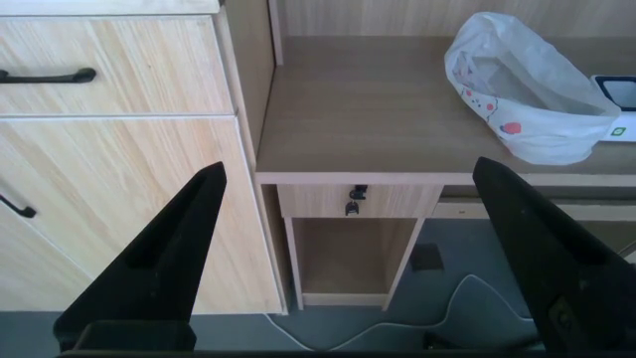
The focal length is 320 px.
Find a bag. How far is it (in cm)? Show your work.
Position in the image: (527, 89)
Edge pixels: (459, 29), (590, 153)
Size in the image = √((590 − 459)² + (153 − 29)²) = 180 px
Physical size ≈ 34.4 cm
Distance from the camera = focal length × physical size / size in the image = 320 × 34.4 / 180 = 61.2 cm
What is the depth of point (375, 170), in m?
0.537
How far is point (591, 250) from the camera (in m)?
0.083
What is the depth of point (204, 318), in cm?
107.9
